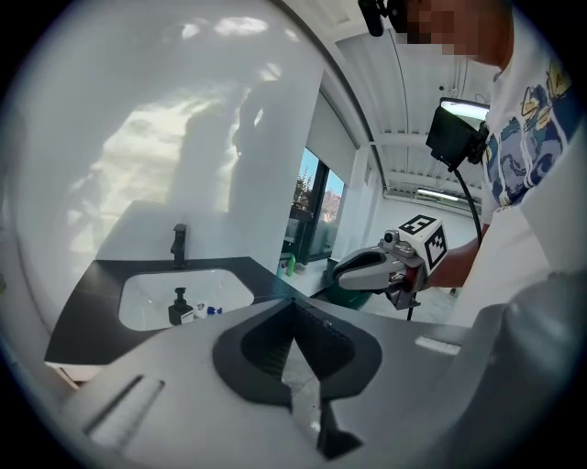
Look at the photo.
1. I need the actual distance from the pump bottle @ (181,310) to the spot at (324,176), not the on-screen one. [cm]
189 centimeters
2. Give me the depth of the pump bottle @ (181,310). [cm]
36 centimeters
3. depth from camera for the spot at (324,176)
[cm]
174 centimeters
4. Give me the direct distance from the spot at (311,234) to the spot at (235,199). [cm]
129 centimeters
